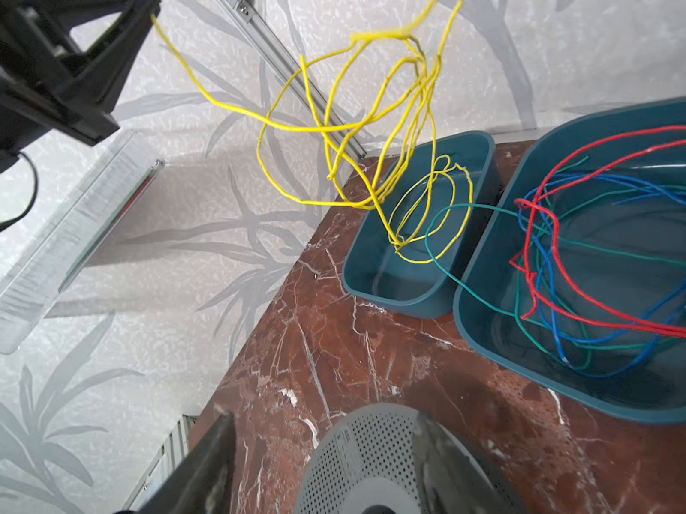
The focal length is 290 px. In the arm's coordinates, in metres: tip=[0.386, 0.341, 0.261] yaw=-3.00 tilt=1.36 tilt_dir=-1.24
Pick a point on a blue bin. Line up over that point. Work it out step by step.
Blue bin: pixel (654, 393)
Spot straight below the gripper: below the picture
Error right in the picture: about 0.113 m
Error up in the picture: about 0.053 m
Picture right, in the arm's axes = (cos(yaw), sin(yaw)) = (cos(-3.00), sin(-3.00)) = (-0.990, -0.141)
Picture up, in the arm's axes = (-sin(yaw), cos(yaw)) = (0.141, -0.990)
Move = error right * picture right + error up * picture up = 0.113 * (-0.990, -0.141) + 0.053 * (0.141, -0.990) = (-0.104, -0.068) m
Target = tip + move = (0.386, 0.341) + (-0.104, -0.068) = (0.282, 0.273) m
Length of the move = sqrt((-0.104)^2 + (-0.068)^2) = 0.124 m
Lined up before moving (within 0.02 m)? 0.124 >= 0.02, so no
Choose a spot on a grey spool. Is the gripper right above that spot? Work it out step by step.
Grey spool: pixel (360, 473)
Spot straight below the gripper: below the picture
Error right in the picture: about -0.106 m
Error up in the picture: about 0.031 m
Picture right, in the arm's axes = (cos(yaw), sin(yaw)) = (cos(-3.00), sin(-3.00)) = (-0.990, -0.141)
Picture up, in the arm's axes = (-sin(yaw), cos(yaw)) = (0.141, -0.990)
Move = error right * picture right + error up * picture up = -0.106 * (-0.990, -0.141) + 0.031 * (0.141, -0.990) = (0.109, -0.016) m
Target = tip + move = (0.386, 0.341) + (0.109, -0.016) = (0.495, 0.325) m
Length of the move = sqrt(0.109^2 + (-0.016)^2) = 0.110 m
Lined up (within 0.02 m)? 0.110 >= 0.02, so no
